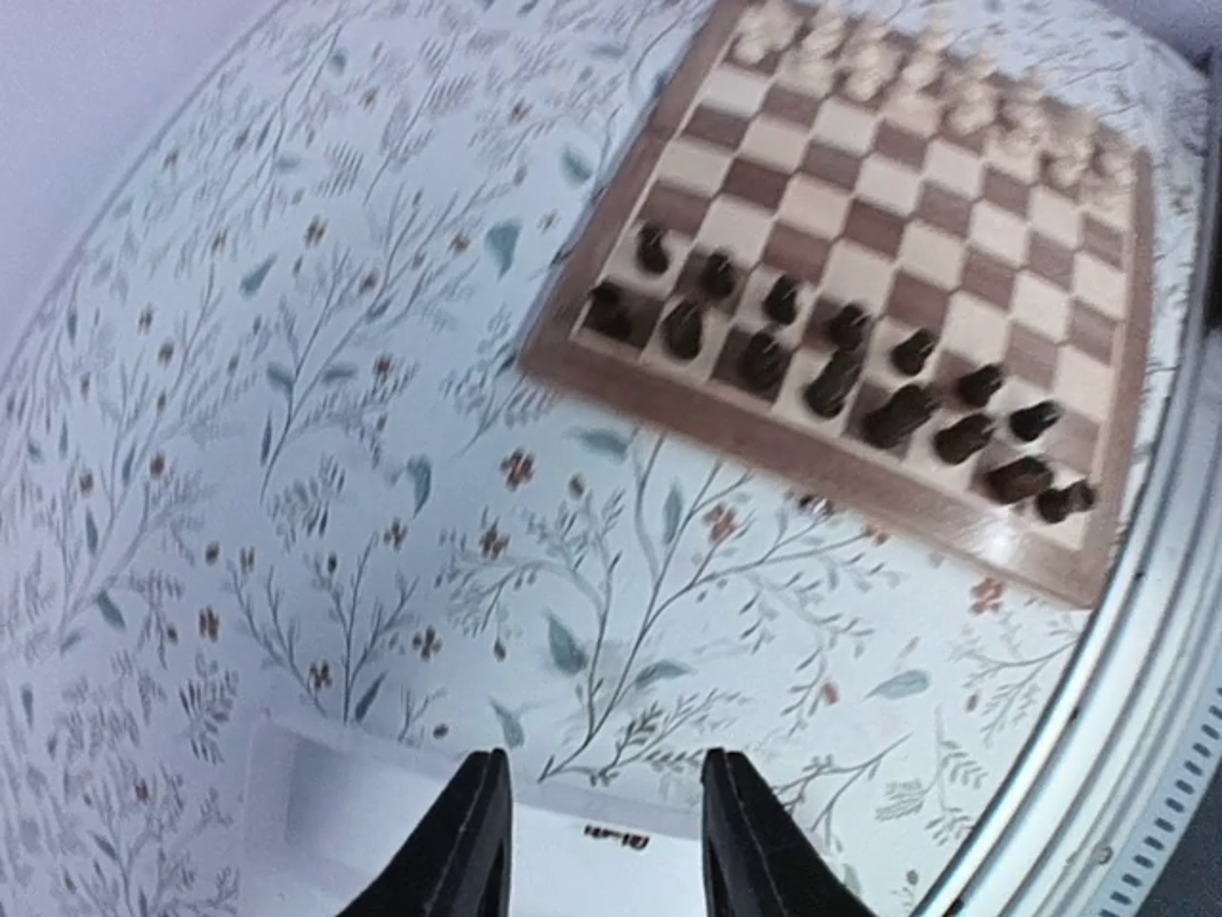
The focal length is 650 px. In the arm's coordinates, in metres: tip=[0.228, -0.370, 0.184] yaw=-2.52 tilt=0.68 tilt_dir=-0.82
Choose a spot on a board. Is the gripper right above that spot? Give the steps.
Board: at (944, 230)
Where the gripper would land: (653, 663)
Error right in the picture ≈ 0.146 m
Error up in the picture ≈ 0.194 m
Picture right, in the arm's axes = (cos(yaw), sin(yaw)) = (cos(-2.52), sin(-2.52)) = (-0.813, -0.582)
Picture up, in the arm's axes = (-sin(yaw), cos(yaw)) = (0.582, -0.813)
Move = error right × picture right + error up × picture up = 0.146 × (-0.813, -0.582) + 0.194 × (0.582, -0.813) = (-0.006, -0.243) m
Goal = tip + move = (0.228, -0.370) + (-0.006, -0.243) = (0.222, -0.613) m
Distance to move = √((-0.006)² + (-0.243)²) = 0.243 m
Lined up (within 0.02 m)? 0.243 ≥ 0.02, so no
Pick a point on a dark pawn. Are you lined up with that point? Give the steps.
Dark pawn: at (1028, 421)
Where the gripper would land: (653, 663)
Error right in the picture ≈ 0.166 m
Error up in the picture ≈ 0.095 m
Picture right, in the arm's axes = (cos(yaw), sin(yaw)) = (cos(-2.52), sin(-2.52)) = (-0.813, -0.582)
Picture up, in the arm's axes = (-sin(yaw), cos(yaw)) = (0.582, -0.813)
Move = error right × picture right + error up × picture up = 0.166 × (-0.813, -0.582) + 0.095 × (0.582, -0.813) = (-0.080, -0.174) m
Goal = tip + move = (0.228, -0.370) + (-0.080, -0.174) = (0.148, -0.544) m
Distance to move = √((-0.080)² + (-0.174)²) = 0.192 m
Lined up (within 0.02 m)? 0.192 ≥ 0.02, so no
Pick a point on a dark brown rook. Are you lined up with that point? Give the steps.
Dark brown rook: at (1020, 478)
Where the gripper would land: (653, 663)
Error right in the picture ≈ 0.148 m
Error up in the picture ≈ 0.067 m
Picture right, in the arm's axes = (cos(yaw), sin(yaw)) = (cos(-2.52), sin(-2.52)) = (-0.813, -0.582)
Picture up, in the arm's axes = (-sin(yaw), cos(yaw)) = (0.582, -0.813)
Move = error right × picture right + error up × picture up = 0.148 × (-0.813, -0.582) + 0.067 × (0.582, -0.813) = (-0.081, -0.141) m
Goal = tip + move = (0.228, -0.370) + (-0.081, -0.141) = (0.147, -0.511) m
Distance to move = √((-0.081)² + (-0.141)²) = 0.163 m
Lined up (within 0.02 m)? 0.163 ≥ 0.02, so no
